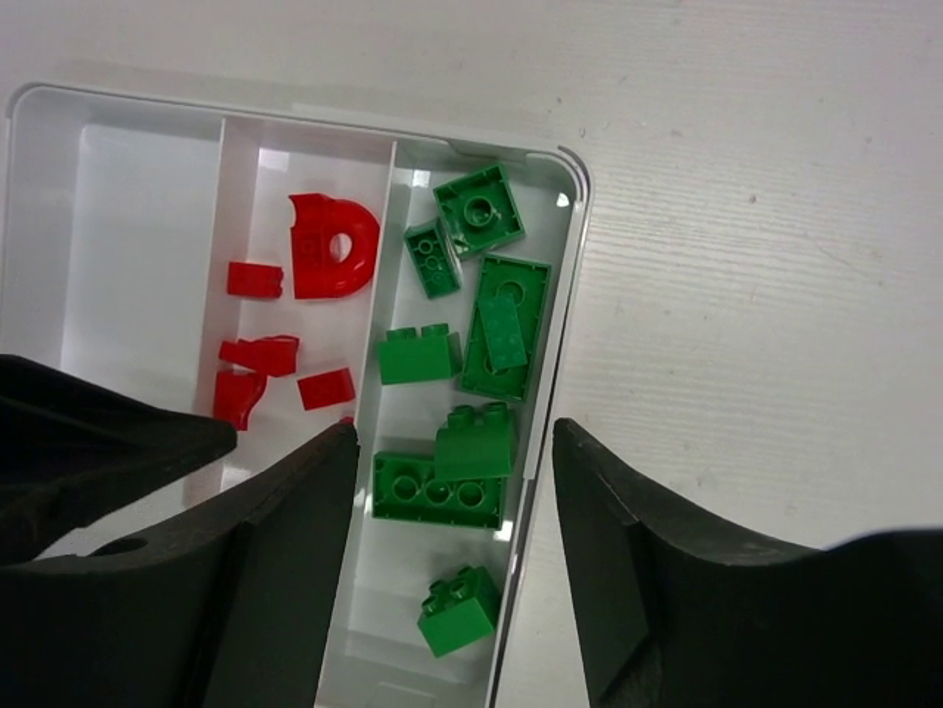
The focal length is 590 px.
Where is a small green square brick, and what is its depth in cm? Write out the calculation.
Position in the image: (498, 310)
Opposite edges: (495, 297), (510, 366)
Size in pixels = √((510 − 495)² + (366 − 297)²) = 71 px
Actual size ≈ 3.1 cm
Distance = focal length × actual size / size in pixels = 590 × 3.1 / 71 = 25.8 cm
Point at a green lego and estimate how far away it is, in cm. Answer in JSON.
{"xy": [463, 605], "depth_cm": 26.2}
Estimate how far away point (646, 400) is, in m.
0.282
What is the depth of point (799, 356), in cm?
27.2
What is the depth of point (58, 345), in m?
0.310
